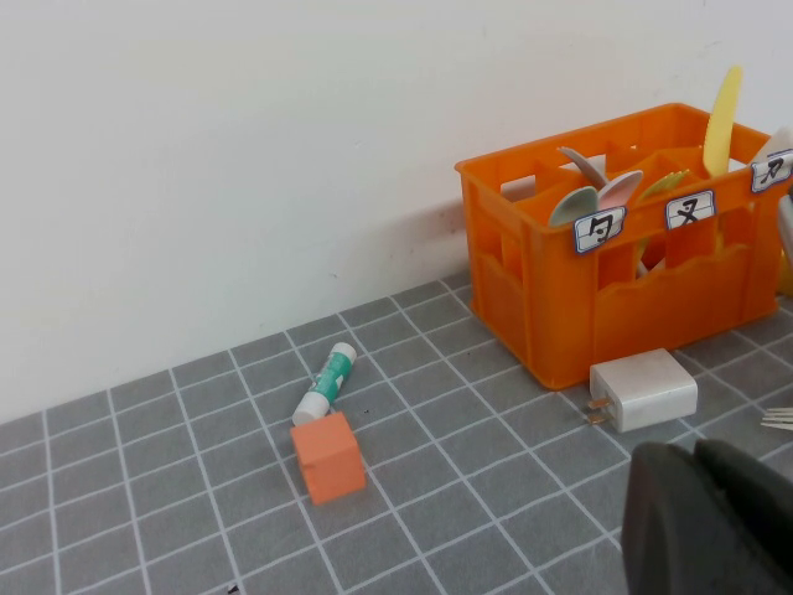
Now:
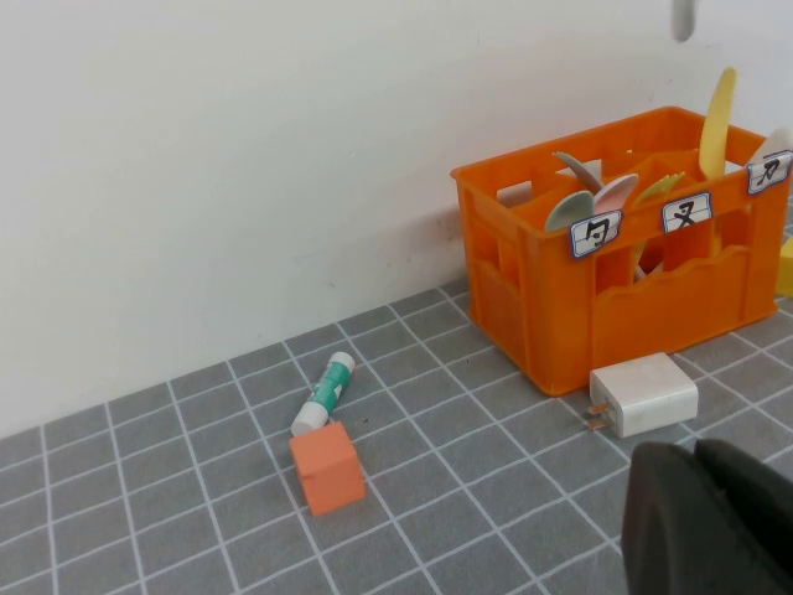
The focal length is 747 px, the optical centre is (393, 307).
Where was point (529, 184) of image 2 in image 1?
[533, 178]
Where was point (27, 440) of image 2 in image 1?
[29, 425]
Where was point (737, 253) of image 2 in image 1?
[739, 251]
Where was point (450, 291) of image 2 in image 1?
[452, 284]
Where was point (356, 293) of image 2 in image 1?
[358, 284]
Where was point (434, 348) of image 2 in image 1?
[435, 341]
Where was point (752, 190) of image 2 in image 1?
[756, 188]
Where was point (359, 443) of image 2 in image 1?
[360, 433]
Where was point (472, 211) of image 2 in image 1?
[476, 204]
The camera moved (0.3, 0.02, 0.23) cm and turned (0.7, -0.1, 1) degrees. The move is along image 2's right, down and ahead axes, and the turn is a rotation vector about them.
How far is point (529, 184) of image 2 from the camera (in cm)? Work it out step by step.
In image 1: (533, 178)
Lens distortion: small
Corrected for the turn = (533, 178) rotated by (-0.7, 0.1, -1) degrees = (532, 185)
Disparity in x = 532 − 529 = 3 px, too small to triangulate
Estimated depth ≈ 61.8 cm
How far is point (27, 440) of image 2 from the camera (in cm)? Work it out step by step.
In image 1: (29, 425)
Lens distortion: small
Corrected for the turn = (29, 425) rotated by (-0.7, 0.1, -1) degrees = (32, 441)
Disparity in x = 32 − 27 = 5 px, too small to triangulate
Estimated depth ≈ 57.7 cm
